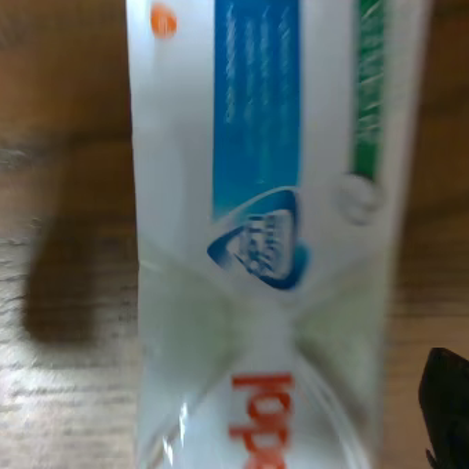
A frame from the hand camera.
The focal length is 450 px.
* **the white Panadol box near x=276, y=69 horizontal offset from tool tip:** Right: 1.6 centimetres.
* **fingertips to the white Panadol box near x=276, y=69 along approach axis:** 3.3 centimetres.
